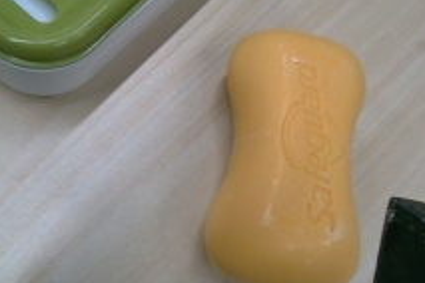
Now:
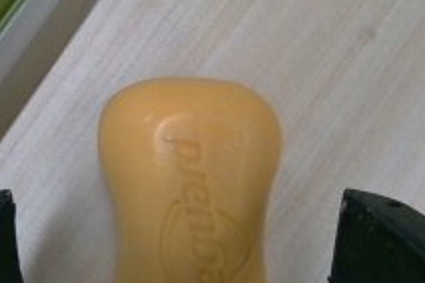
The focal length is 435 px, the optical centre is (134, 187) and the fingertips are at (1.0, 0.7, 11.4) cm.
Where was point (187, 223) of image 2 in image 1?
[303, 119]
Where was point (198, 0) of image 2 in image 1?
out of view
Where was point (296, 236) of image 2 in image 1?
[362, 177]
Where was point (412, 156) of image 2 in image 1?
out of view
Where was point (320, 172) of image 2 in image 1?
[382, 136]
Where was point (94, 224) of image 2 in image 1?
[207, 138]
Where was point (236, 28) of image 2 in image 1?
[326, 22]
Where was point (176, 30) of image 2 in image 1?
[282, 15]
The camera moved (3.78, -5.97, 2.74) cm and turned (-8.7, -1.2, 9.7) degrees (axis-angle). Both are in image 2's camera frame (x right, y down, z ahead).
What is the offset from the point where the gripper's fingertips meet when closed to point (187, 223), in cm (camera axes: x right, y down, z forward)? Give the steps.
Same point in image 1: (303, 119)
Lens distortion: small
Corrected for the turn = (303, 119) rotated by (8.7, 1.2, -9.7) degrees = (300, 18)
Disparity in y = 18 − 223 = -205 px
Pixels from centre = 18 − 187 = -169 px
Depth = (focal length × move down − pixels from centre × move ahead) / disparity = (435 × (-5.97) − (-169) × 2.74) / (-205) = (-2596.95 − (-463.06)) / (-205) = -2133.89 / (-205) = 10.4 cm
Right of the camera = (x − centre x) × depth / focal length = (187 − 134) × 10.4 / 435 = 1.3 cm
Down from the camera = (y − centre y) × depth / focal length = (223 − 187) × 10.4 / 435 = 0.9 cm
Offset = (right, down, depth) − fingertips = (1.3, 0.9, 10.4) − (1.0, 0.7, 11.4) = (0.3, 0.2, -1.0) cm
Between the fingers? yes
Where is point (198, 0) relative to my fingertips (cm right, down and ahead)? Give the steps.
Same point in image 1: out of view, so can't triangulate
Depth by eye ≈ 14.5 cm
Right of the camera = (x − centre x) × depth / focal length = (198 − 134) × 14.5 / 435 = 2.1 cm
Down from the camera = (y − centre y) × depth / focal length = (0 − 187) × 14.5 / 435 = -6.2 cm
Offset = (right, down, depth) − fingertips = (2.1, -6.2, 14.5) − (1.0, 0.7, 11.4) = (1.1, -6.9, 3.1) cm
Between the fingers? no
